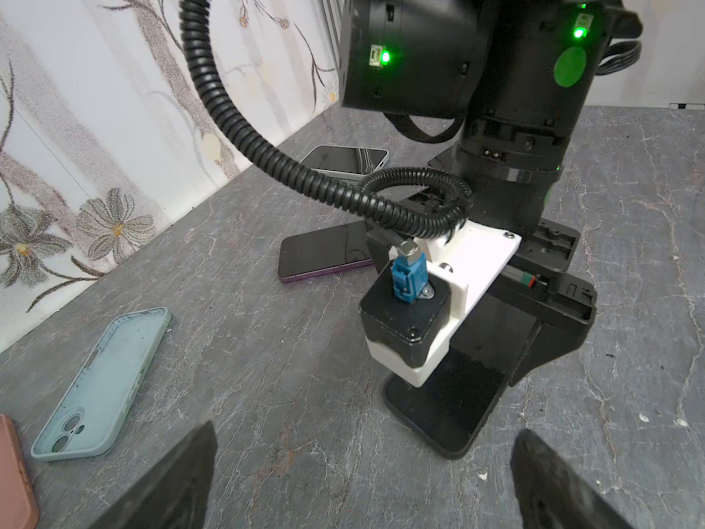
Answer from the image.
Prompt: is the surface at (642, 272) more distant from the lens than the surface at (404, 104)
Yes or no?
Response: yes

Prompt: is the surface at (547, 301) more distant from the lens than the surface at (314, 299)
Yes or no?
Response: no

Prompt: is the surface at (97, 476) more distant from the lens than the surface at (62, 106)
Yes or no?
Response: no

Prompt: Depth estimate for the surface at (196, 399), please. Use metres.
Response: That's 0.324 m.

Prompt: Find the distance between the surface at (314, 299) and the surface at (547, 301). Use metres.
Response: About 0.242 m apart.

